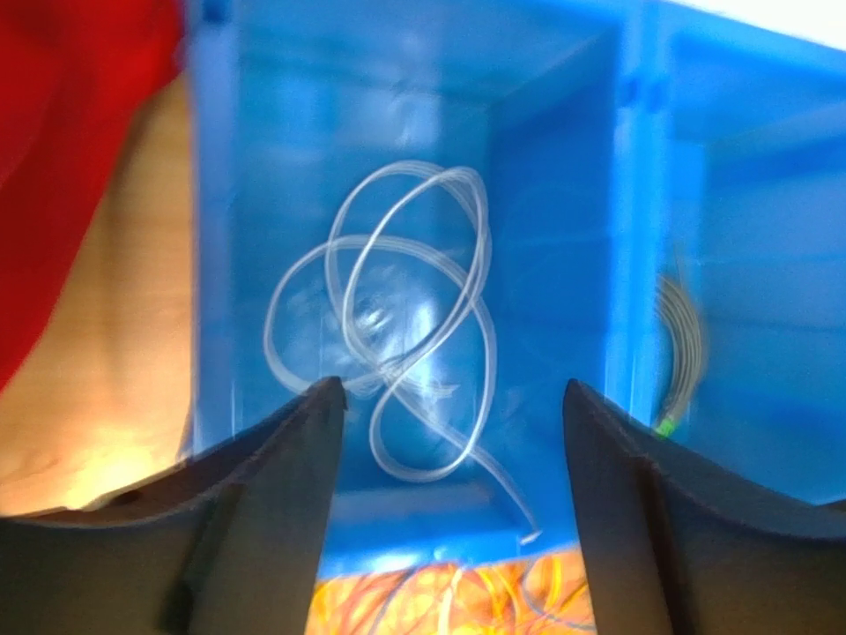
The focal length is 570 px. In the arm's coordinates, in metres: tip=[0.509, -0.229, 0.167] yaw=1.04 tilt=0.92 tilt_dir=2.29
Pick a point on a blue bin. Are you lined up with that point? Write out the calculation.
Blue bin: at (727, 117)
Going straight down, the gripper lands at: (346, 356)
Offset right in the picture ≈ 0.201 m
Offset up in the picture ≈ 0.130 m
Picture right, in the arm's axes = (cos(yaw), sin(yaw)) = (cos(1.04), sin(1.04)) = (0.506, 0.862)
Picture up, in the arm's axes = (-sin(yaw), cos(yaw)) = (-0.862, 0.506)
Move = offset right × picture right + offset up × picture up = 0.201 × (0.506, 0.862) + 0.130 × (-0.862, 0.506) = (-0.010, 0.239) m
Target = tip + move = (0.509, -0.229) + (-0.010, 0.239) = (0.499, 0.010) m
Length of the move = √((-0.010)² + 0.239²) = 0.239 m
Lined up (within 0.02 m)? 0.239 ≥ 0.02, so no
